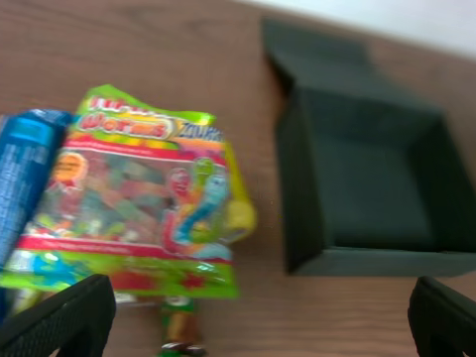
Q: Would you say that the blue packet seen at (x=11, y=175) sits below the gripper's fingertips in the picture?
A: no
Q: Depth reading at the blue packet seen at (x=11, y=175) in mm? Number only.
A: 215
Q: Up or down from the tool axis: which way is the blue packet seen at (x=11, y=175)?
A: down
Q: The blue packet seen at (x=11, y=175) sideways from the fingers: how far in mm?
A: left 167
